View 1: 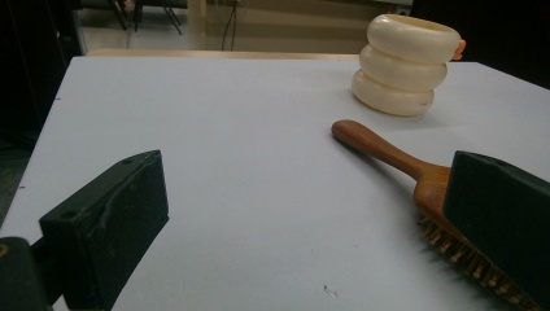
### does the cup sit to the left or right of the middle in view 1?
right

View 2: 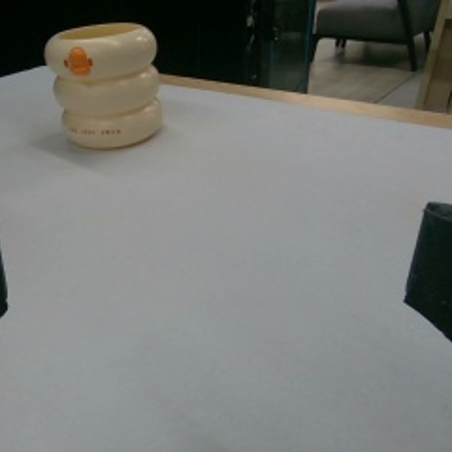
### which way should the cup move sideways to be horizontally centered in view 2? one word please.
right

